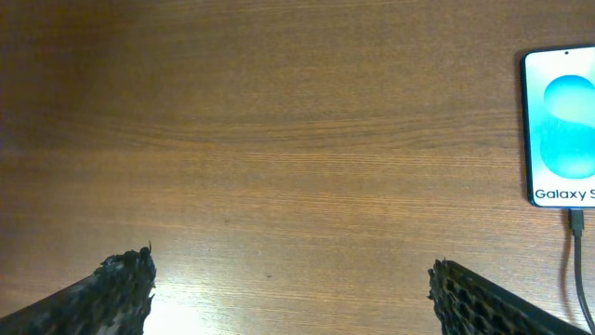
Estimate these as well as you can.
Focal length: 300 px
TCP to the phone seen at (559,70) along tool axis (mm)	243
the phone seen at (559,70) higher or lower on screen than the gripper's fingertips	higher
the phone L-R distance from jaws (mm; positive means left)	-263
